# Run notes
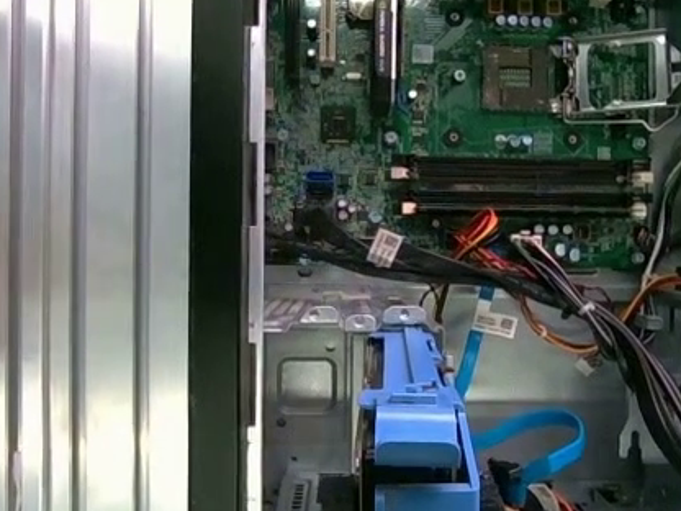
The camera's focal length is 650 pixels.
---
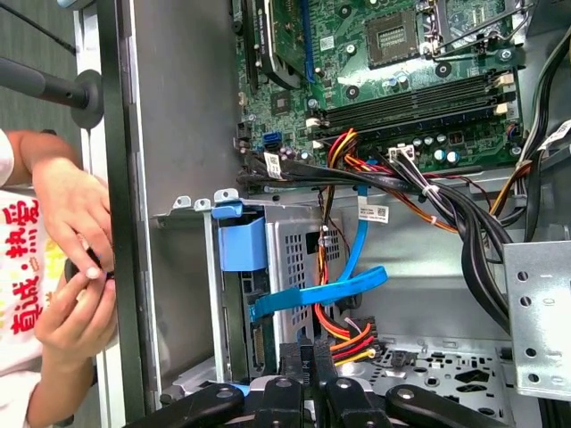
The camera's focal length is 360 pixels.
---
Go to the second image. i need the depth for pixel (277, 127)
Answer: About 35.0 cm from the camera.
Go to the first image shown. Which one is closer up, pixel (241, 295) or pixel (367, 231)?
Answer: Pretty sure it's pixel (241, 295).
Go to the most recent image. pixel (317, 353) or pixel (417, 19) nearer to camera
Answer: Pixel (317, 353) sits closer.
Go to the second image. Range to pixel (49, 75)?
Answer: 45.0 cm from the camera.
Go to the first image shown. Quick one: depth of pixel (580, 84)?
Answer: Somewhere near 39.1 cm.
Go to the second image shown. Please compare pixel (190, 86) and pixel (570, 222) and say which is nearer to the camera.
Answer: Going with pixel (570, 222).
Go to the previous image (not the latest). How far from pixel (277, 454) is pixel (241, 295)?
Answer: Just about 20.3 cm.
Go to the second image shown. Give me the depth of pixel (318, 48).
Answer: Maybe 32.9 cm.
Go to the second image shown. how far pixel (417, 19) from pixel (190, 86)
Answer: About 19.8 cm apart.
